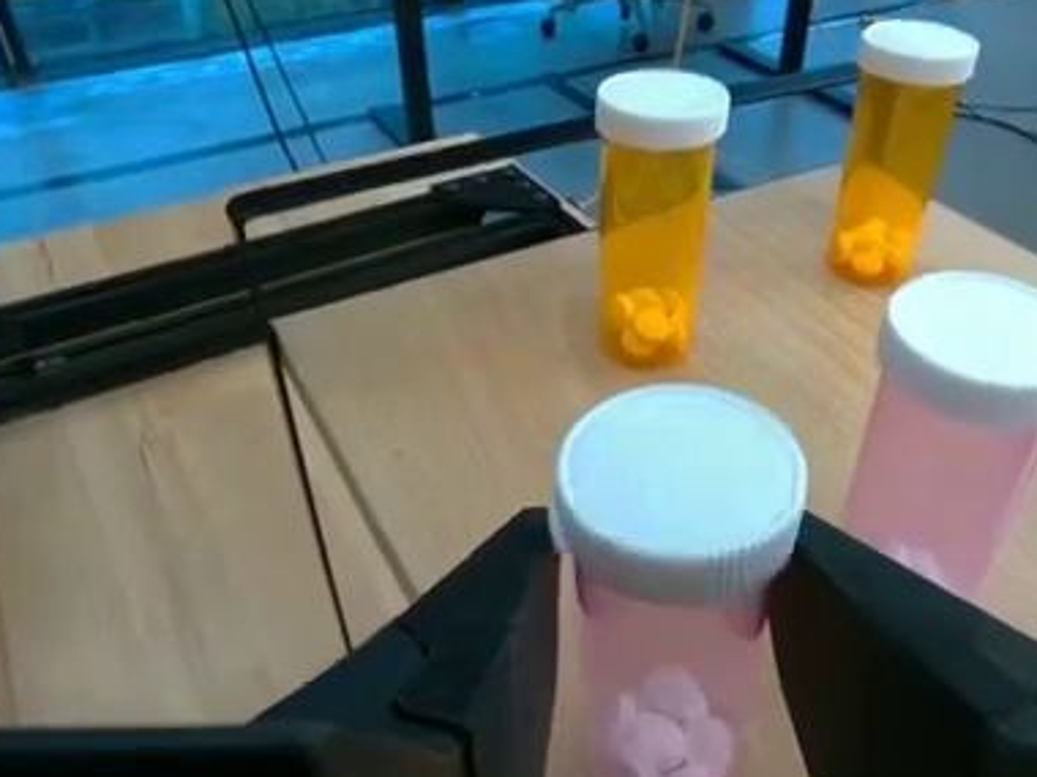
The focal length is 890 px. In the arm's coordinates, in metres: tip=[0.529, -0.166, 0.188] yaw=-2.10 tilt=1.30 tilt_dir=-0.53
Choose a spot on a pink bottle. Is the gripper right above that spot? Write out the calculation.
Pink bottle: at (680, 614)
Where the gripper would land: (675, 538)
Offset right in the picture ~ -0.001 m
Offset up in the picture ~ -0.018 m
Picture right, in the arm's axes = (cos(yaw), sin(yaw)) = (cos(-2.10), sin(-2.10)) = (-0.505, -0.863)
Picture up, in the arm's axes = (-sin(yaw), cos(yaw)) = (0.863, -0.505)
Move = offset right * picture right + offset up * picture up = -0.001 * (-0.505, -0.863) + (-0.018) * (0.863, -0.505) = (-0.015, 0.010) m
New position = tip + move = (0.529, -0.166) + (-0.015, 0.010) = (0.514, -0.156) m
Distance to move = sqrt((-0.015)**2 + 0.010**2) = 0.018 m
Lined up (within 0.02 m)? 0.018 < 0.02, so yes
